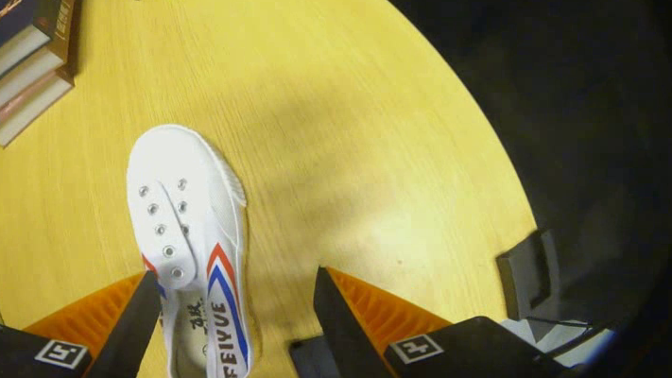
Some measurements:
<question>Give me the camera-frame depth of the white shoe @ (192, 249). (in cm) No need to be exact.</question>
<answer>19 cm.</answer>
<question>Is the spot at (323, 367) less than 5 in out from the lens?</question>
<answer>No.</answer>
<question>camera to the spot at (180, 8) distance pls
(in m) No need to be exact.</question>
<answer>0.29 m.</answer>
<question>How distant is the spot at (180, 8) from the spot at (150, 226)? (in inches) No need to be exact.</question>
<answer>12 in.</answer>
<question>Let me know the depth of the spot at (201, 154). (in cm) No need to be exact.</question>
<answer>20 cm.</answer>
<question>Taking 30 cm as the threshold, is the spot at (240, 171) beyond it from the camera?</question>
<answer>No.</answer>
